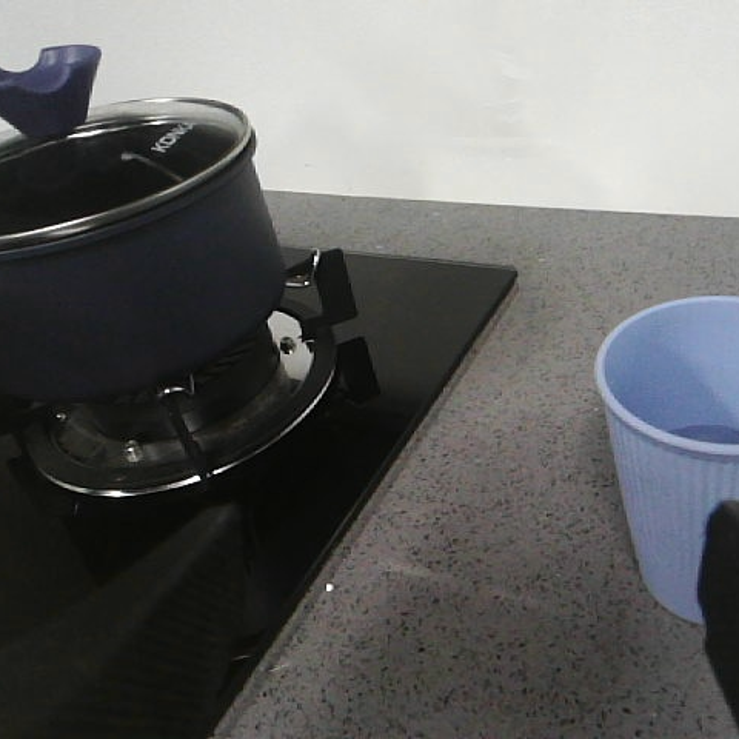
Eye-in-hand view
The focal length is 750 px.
1. depth from camera for the pot seen at (133, 260)
0.316 m
2. What distance lies between the light blue ribbed cup seen at (732, 393) and the tips of the gripper?
0.208 m
3. Is the gripper to the left of the pot seen at (133, 260) in the image?
nope
